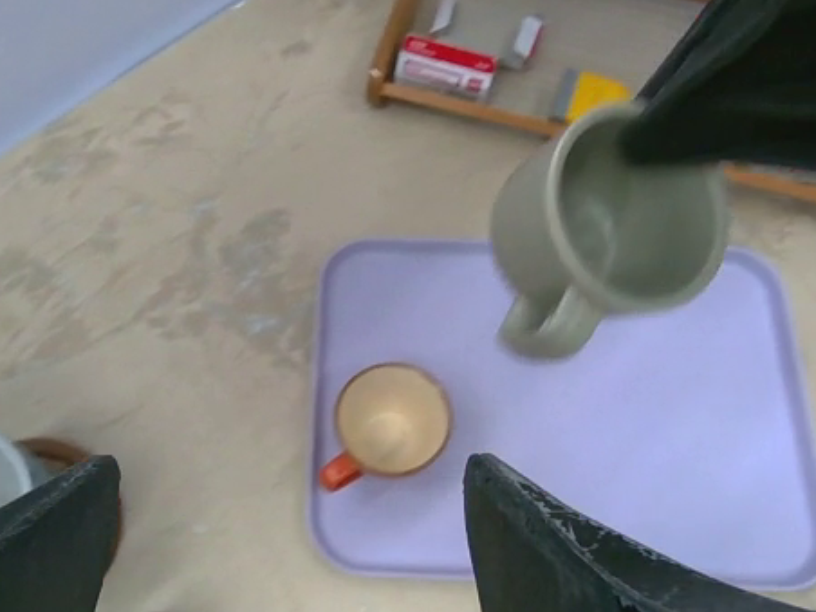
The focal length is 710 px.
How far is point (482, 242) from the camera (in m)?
0.48
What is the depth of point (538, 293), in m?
0.23
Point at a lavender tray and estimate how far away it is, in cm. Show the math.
Location: (670, 432)
Edge pixels: (314, 404), (809, 421)
Apparent span = sqrt((809 - 314)^2 + (421 - 404)^2) = 495 px
True span: about 31.0 cm
Distance = focal length * true span / apparent span = 710 * 31.0 / 495 = 44.5 cm
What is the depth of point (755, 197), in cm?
49.6
